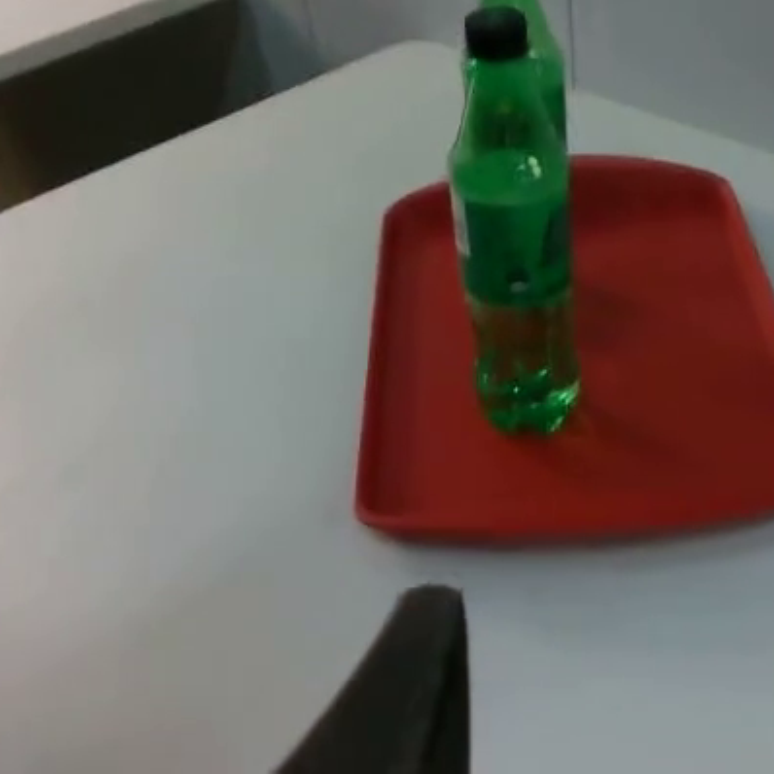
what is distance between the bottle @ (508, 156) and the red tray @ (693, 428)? About 7.7 inches.
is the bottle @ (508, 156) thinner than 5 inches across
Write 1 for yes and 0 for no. 1
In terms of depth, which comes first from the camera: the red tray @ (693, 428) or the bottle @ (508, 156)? The bottle.
